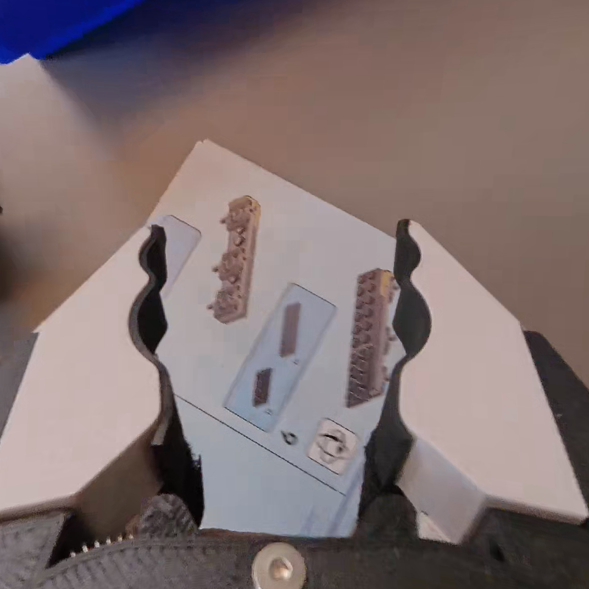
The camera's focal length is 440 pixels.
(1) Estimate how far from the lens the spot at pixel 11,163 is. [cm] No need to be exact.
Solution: The depth is 18 cm.
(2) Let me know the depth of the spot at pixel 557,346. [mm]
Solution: Somewhere near 177 mm.
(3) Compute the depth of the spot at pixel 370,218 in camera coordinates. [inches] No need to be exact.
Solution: The spot at pixel 370,218 sits about 7 in away.
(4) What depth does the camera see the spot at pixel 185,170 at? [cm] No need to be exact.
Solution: Roughly 18 cm from the viewpoint.
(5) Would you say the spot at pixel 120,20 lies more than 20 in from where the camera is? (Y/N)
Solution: N
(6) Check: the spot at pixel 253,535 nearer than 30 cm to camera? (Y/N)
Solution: Y
